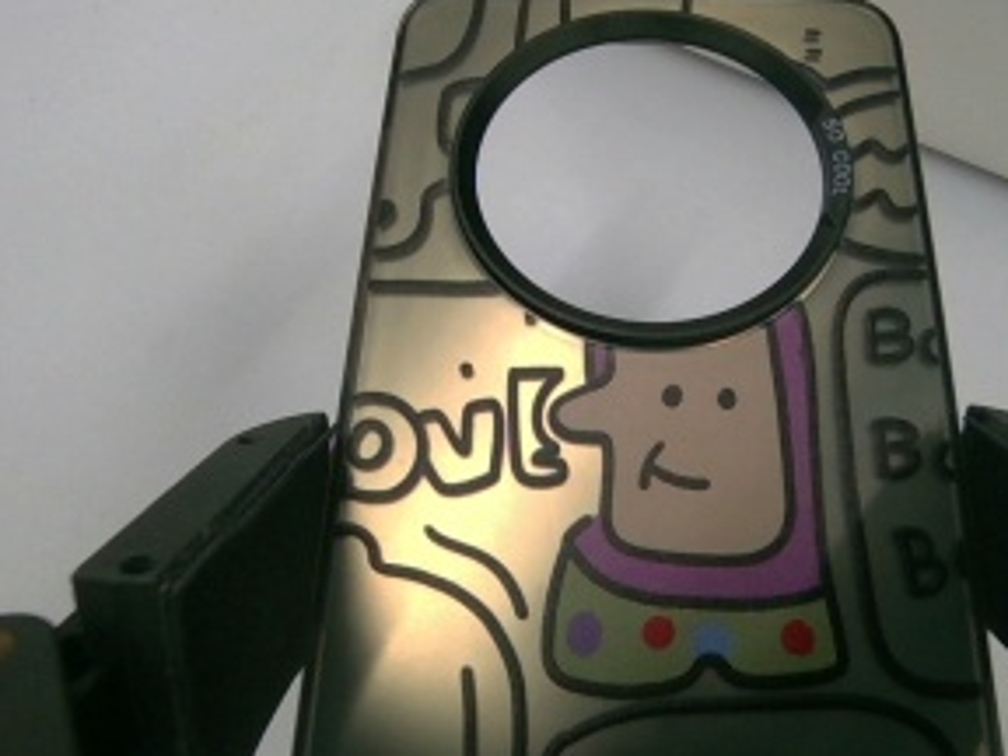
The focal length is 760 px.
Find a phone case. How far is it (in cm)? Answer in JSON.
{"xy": [652, 635], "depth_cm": 7.9}
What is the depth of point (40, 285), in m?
0.201
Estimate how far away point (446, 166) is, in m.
0.099
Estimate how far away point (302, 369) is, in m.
0.191
